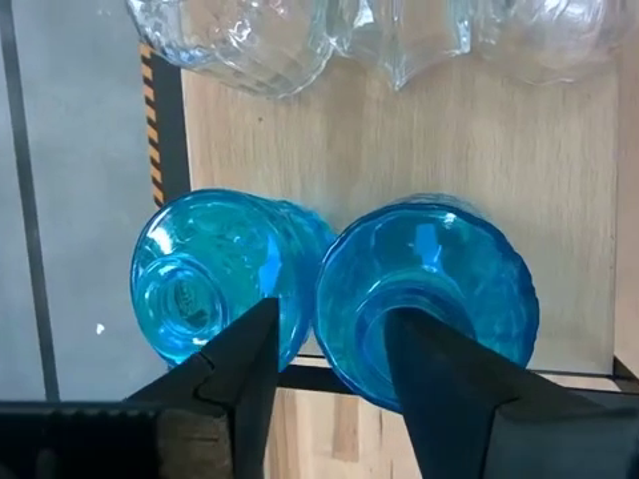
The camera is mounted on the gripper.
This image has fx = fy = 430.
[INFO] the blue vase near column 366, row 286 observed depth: 0.1 m
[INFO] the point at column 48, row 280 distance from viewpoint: 1.6 m
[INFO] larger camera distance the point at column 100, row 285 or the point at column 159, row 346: the point at column 100, row 285
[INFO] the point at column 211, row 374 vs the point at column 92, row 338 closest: the point at column 211, row 374
